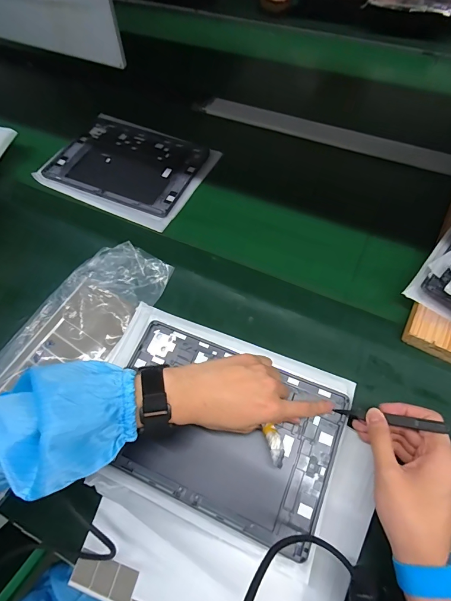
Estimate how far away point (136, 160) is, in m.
0.59
